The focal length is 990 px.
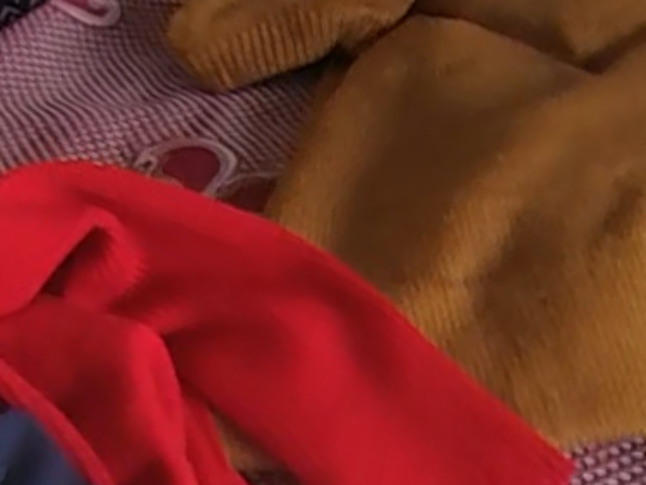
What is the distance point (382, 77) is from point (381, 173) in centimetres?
8.6

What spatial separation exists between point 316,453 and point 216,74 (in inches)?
11.98

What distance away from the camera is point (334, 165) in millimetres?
493

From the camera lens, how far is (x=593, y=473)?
0.368m

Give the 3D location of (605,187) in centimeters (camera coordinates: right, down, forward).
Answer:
(12.6, -2.4, 43.3)

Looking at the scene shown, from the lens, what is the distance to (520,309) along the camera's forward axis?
40.0cm

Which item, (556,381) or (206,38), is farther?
(206,38)

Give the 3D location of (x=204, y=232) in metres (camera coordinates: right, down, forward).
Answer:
(-0.049, -0.004, 0.411)

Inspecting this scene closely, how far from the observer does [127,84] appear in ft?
2.050

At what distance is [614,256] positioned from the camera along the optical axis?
1.327ft

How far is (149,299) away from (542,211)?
172 millimetres

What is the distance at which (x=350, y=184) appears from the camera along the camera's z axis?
0.481m

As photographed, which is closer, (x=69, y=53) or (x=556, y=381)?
(x=556, y=381)

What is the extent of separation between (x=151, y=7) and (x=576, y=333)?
426 mm

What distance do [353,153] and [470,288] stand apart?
4.43 inches

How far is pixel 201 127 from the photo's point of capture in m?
0.579

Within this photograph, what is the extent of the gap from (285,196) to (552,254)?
0.472 ft

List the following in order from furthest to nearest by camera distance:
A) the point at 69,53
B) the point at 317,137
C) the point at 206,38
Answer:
the point at 69,53 → the point at 206,38 → the point at 317,137

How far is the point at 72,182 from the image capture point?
1.311 feet

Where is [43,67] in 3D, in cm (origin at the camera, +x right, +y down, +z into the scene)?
(-18.1, -11.3, 65.1)

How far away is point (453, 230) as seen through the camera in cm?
42.6

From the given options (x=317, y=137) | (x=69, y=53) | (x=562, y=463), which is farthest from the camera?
(x=69, y=53)
